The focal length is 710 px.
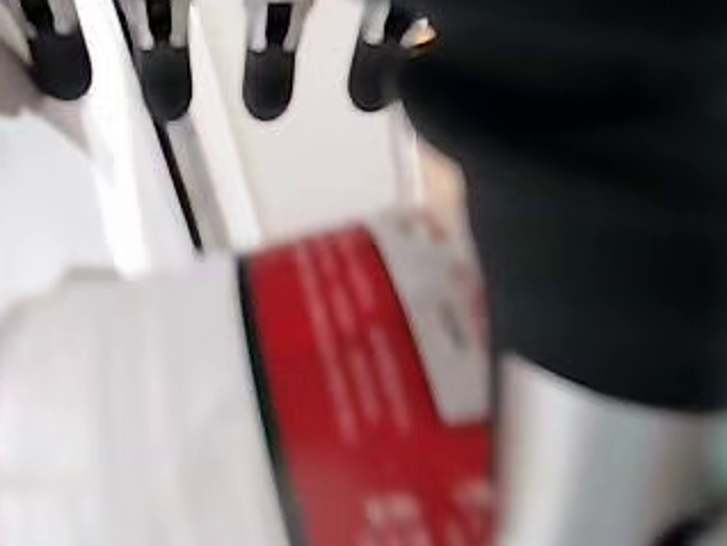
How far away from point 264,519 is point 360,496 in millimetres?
15

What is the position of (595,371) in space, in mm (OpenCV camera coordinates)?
(21, 9, 69)

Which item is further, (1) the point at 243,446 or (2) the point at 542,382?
(1) the point at 243,446

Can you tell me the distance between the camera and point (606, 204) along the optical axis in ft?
0.20

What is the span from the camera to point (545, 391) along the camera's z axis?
0.07 metres

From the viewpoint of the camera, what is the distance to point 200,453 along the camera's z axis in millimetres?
108

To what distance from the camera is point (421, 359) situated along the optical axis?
113 mm

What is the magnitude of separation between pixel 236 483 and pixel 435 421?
3.2cm

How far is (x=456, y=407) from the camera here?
0.360ft

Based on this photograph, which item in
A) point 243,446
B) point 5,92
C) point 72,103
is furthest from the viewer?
point 72,103

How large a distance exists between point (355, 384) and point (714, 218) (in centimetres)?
6.4

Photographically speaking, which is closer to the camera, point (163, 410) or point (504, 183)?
point (504, 183)

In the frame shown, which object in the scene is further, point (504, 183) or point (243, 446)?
point (243, 446)

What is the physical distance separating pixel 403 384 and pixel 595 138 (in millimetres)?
61

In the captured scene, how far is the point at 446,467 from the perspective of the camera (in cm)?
10.8

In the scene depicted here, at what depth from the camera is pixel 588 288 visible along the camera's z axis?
0.07 meters

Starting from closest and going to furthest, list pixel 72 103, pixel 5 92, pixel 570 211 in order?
pixel 570 211
pixel 5 92
pixel 72 103

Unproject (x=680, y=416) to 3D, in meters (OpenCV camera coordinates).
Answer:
(0.028, 0.013, 0.069)

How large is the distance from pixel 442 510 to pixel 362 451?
0.01 meters

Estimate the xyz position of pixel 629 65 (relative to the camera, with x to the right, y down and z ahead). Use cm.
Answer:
(1.8, -1.4, 5.4)

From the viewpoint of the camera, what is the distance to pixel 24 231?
5.34 inches

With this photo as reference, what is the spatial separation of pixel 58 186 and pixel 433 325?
0.10m

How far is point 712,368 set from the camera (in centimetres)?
6.6
